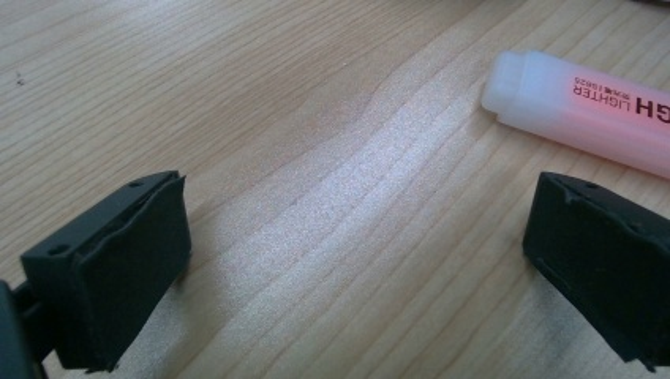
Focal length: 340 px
(1) Any idea how far the spot at (583, 261) is from the spot at (274, 21)? Answer in m. Reply in plain English.
Solution: ~0.123 m
(2) From where this photo was taken, how far away is the spot at (583, 261)? Answer in m. Reply in plain English.
Solution: 0.070 m.
(3) Would you say the spot at (274, 21) lies more than 0.3 m from where the camera is? (yes/no)
Solution: no
(4) For the spot at (165, 68) and the spot at (519, 307), which is farther from the camera? Reply in plain English.
Solution: The spot at (165, 68).
(5) how far away is the spot at (515, 225) from the camera in this shot
Answer in m. Reply in plain English.
Solution: Depth: 0.099 m.
